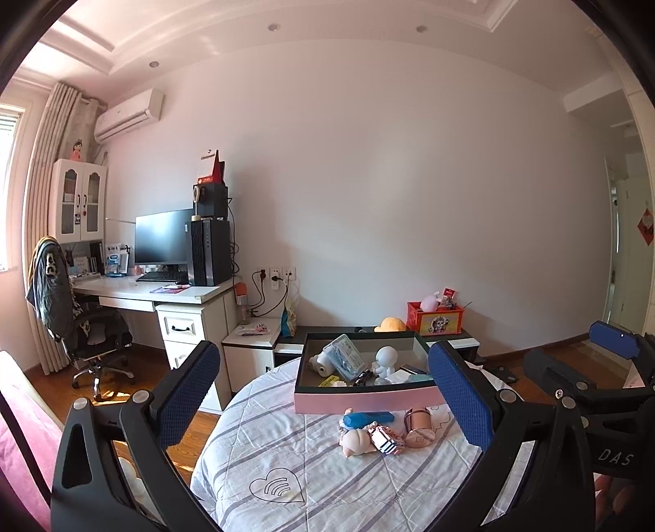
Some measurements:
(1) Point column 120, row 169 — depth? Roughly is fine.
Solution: approx. 155 centimeters
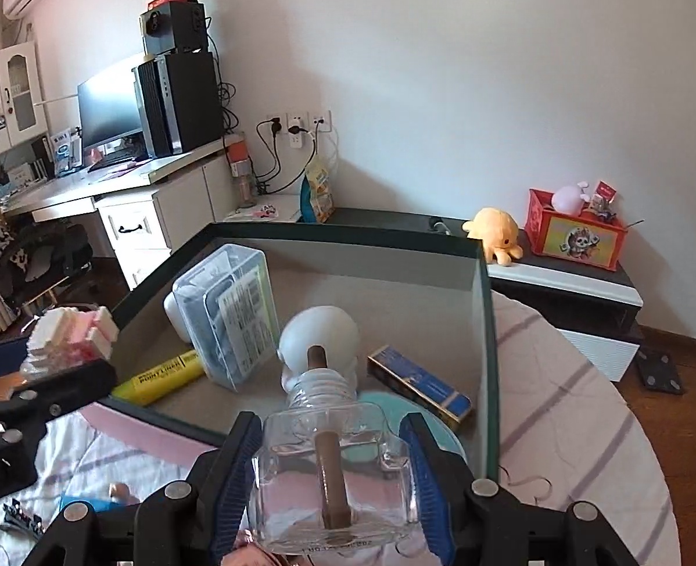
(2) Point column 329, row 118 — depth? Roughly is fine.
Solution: approx. 120 centimeters
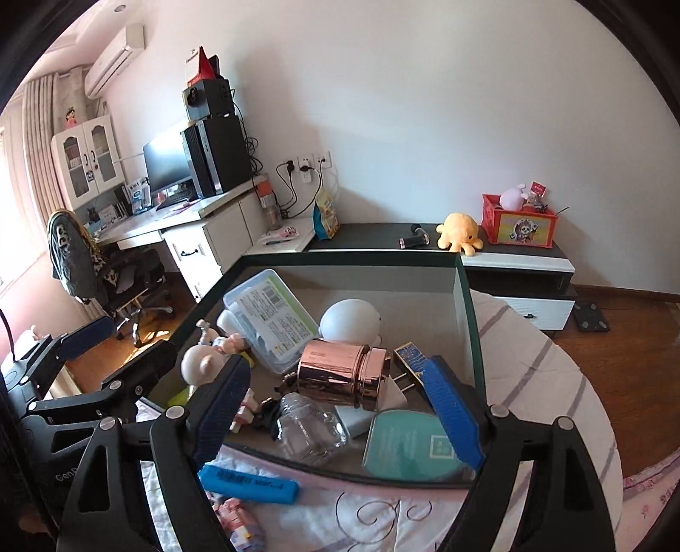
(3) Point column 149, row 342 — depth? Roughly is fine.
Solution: approx. 142 centimeters
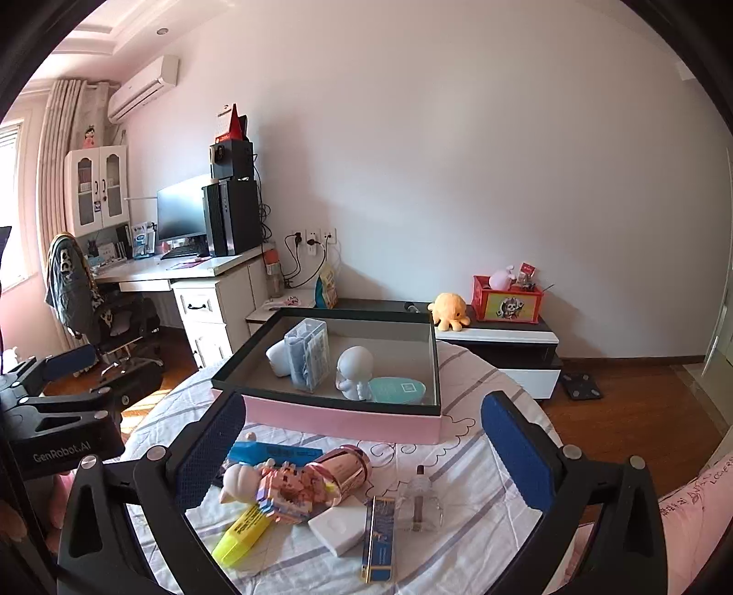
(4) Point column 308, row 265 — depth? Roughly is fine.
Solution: approx. 149 centimeters
